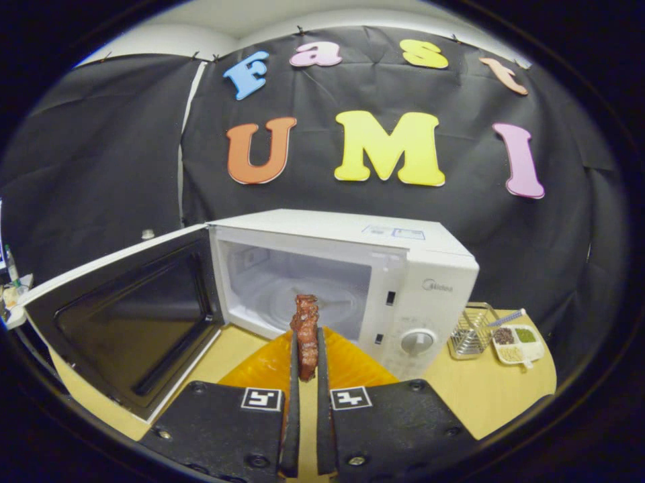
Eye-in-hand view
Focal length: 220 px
**please estimate depth for the food at [306, 331]
Measure in millimetres.**
About 128 mm

**The surface at [247, 139] is how far from the camera in millimetres?**
About 697 mm

**Work out how far the surface at [406, 123] is from the camera's viewpoint. Measure in millimetres.**
About 548 mm

**The surface at [138, 216] vs the surface at [229, 230]: how much deeper into the scene is the first in millimetres?**
About 339 mm

**Guess how far the surface at [246, 163] is from the lens. Measure in millimetres.**
About 717 mm

**How far from the camera would you say the surface at [133, 333] is in millimetres?**
About 172 mm

